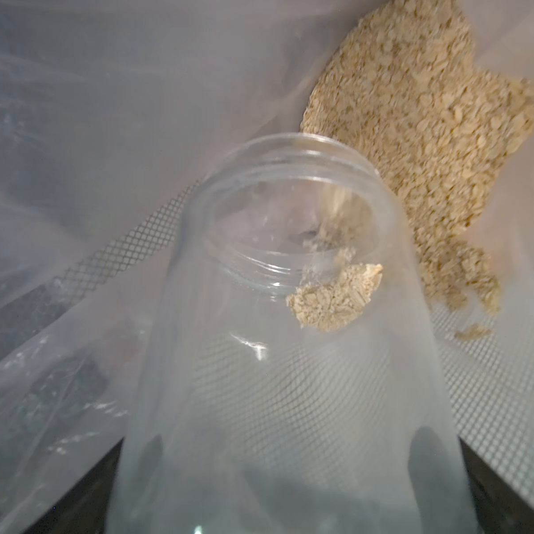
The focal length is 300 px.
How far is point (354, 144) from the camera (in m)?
0.226
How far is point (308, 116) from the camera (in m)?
0.243
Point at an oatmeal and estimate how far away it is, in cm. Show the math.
Position in the image: (419, 138)
Edge pixels: (302, 120), (502, 166)
Size in the image = sqrt((502 - 302)^2 + (166 - 120)^2) = 205 px
Actual size: about 14.6 cm
Depth = focal length * actual size / size in the image = 300 * 14.6 / 205 = 21.4 cm
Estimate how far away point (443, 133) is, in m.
0.195
